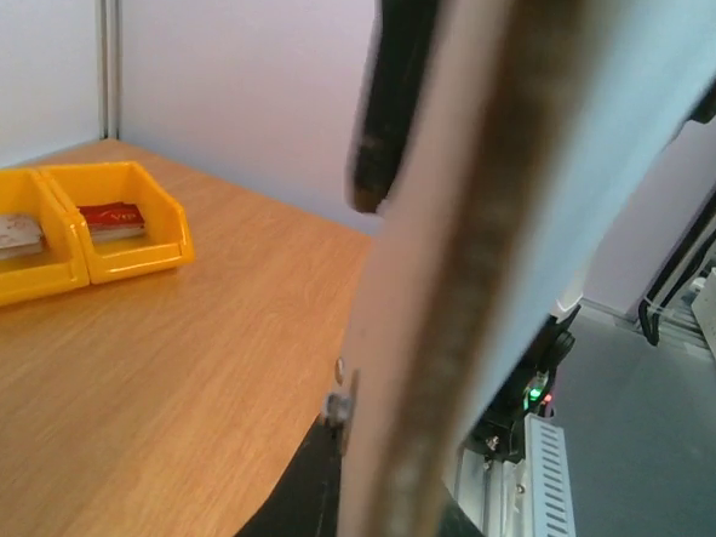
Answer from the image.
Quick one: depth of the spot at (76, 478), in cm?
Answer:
36.2
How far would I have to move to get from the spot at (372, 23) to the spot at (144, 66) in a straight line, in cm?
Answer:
41.9
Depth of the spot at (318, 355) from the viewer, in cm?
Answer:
54.2
